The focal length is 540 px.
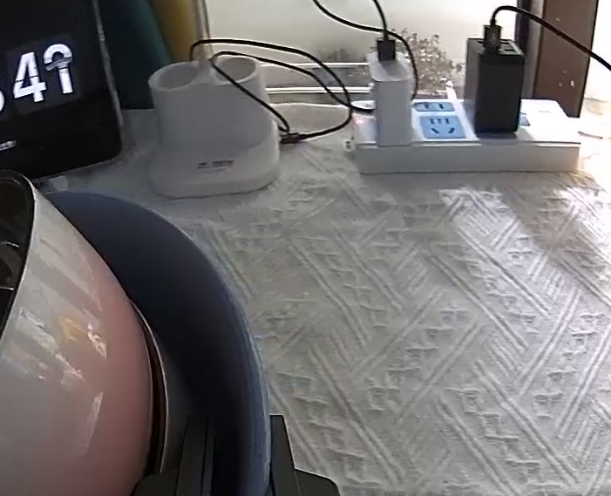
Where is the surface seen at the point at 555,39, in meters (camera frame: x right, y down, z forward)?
(0.261, -0.213, 0.478)

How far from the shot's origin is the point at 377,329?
304 millimetres

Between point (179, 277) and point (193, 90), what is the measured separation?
30.0cm

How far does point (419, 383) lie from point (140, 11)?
14.01 inches

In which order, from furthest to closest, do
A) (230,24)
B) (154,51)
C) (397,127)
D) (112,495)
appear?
(230,24) → (154,51) → (397,127) → (112,495)

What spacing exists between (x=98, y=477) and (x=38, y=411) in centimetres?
1.8

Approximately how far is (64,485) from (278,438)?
0.142ft

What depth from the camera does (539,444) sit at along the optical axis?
24.3cm

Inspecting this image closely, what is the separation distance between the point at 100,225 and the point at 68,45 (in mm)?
327

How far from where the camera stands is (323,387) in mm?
279

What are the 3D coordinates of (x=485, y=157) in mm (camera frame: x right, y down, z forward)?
(140, -70, 393)

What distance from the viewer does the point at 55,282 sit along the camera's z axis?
0.085 meters

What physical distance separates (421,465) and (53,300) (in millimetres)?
211

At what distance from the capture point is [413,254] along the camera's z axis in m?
0.346

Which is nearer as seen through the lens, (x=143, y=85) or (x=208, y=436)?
(x=208, y=436)

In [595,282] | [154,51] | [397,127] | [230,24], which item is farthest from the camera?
[230,24]

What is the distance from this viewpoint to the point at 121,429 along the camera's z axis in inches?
3.49

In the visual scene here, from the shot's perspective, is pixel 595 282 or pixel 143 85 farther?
pixel 143 85

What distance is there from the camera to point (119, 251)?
135 millimetres

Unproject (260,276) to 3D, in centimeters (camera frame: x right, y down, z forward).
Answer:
(-2.9, 1.8, 33.8)

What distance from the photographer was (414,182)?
39.6 centimetres

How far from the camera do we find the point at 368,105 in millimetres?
436

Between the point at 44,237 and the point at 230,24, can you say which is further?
the point at 230,24
